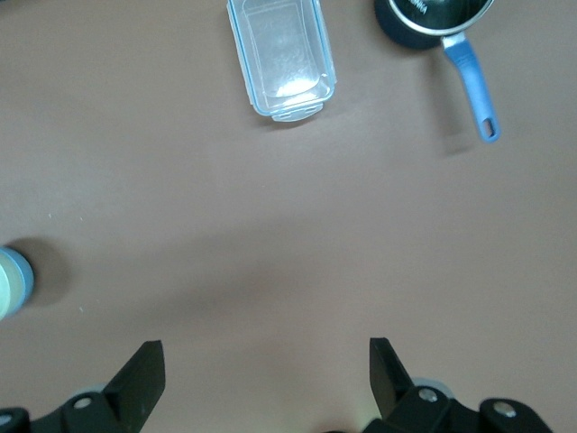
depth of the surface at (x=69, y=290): 676 millimeters
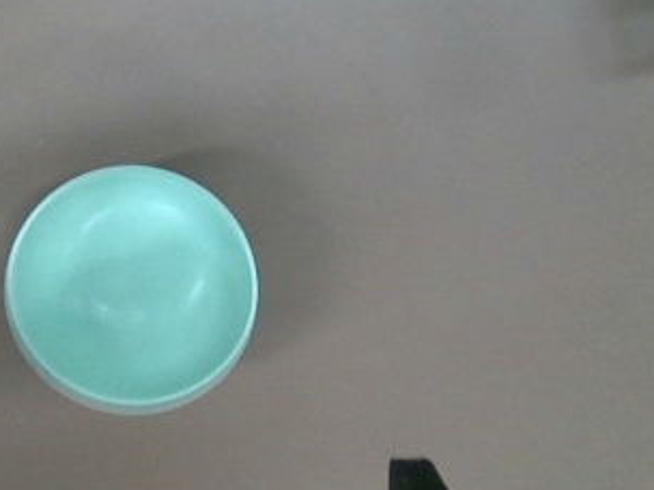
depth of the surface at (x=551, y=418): 541 millimeters
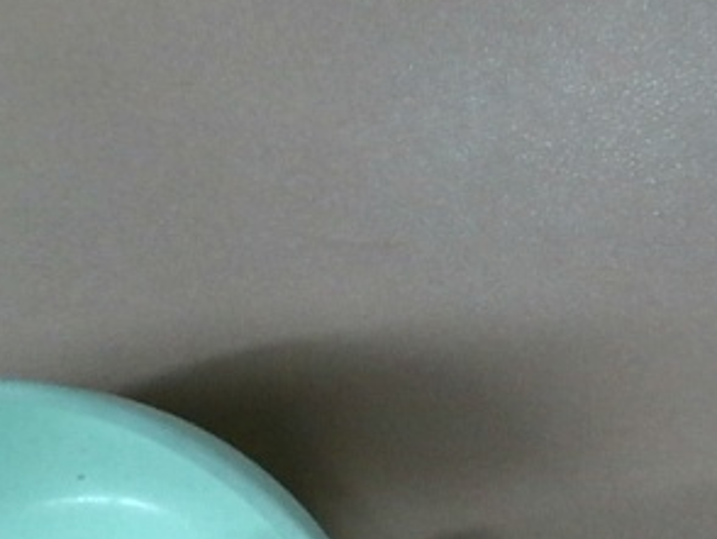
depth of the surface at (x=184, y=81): 191 millimeters
